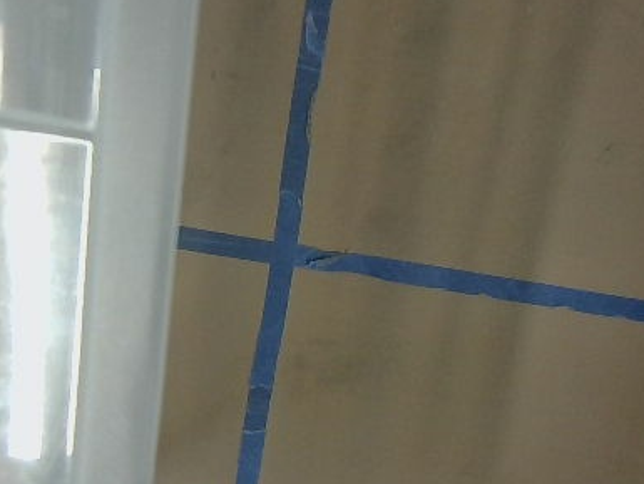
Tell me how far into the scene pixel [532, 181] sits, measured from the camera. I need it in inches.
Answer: 12.2 inches.
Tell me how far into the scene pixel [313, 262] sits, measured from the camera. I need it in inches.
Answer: 12.7 inches.
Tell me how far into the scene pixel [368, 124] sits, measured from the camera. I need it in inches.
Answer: 12.0 inches.
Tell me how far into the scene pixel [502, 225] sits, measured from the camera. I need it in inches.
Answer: 12.4 inches.
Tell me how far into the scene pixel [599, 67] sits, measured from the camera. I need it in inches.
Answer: 11.7 inches.
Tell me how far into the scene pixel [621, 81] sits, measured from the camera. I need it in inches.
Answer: 11.7 inches.
